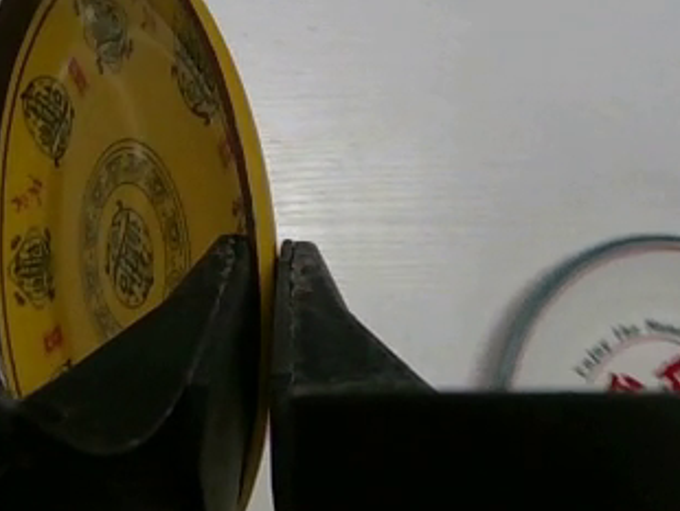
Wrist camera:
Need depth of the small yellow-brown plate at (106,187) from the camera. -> approx. 20 centimetres
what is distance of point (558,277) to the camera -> approx. 48 centimetres
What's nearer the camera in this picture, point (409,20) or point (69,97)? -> point (69,97)
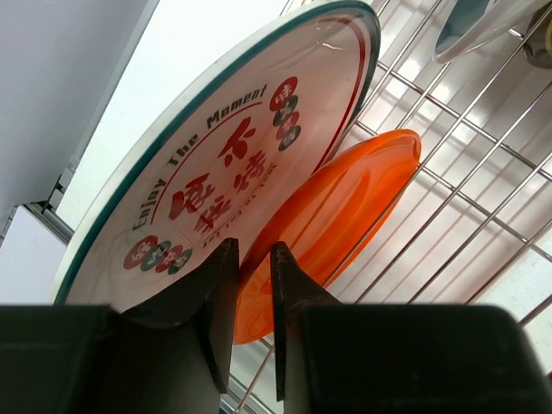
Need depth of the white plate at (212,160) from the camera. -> approx. 15 centimetres
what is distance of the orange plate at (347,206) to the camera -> approx. 21 centimetres
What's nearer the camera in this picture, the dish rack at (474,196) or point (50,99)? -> the dish rack at (474,196)
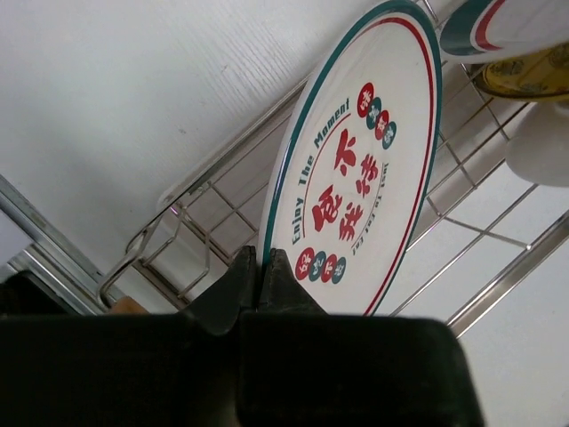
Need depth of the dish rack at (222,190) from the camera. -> approx. 29 centimetres
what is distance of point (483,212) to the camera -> approx. 37 centimetres
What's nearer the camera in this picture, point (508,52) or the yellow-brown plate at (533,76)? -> point (508,52)
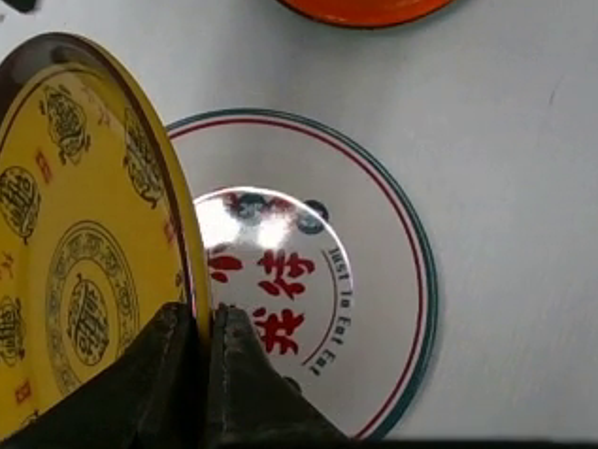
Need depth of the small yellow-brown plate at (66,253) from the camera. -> approx. 19 centimetres
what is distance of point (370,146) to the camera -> approx. 42 centimetres
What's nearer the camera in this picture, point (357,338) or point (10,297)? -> point (10,297)
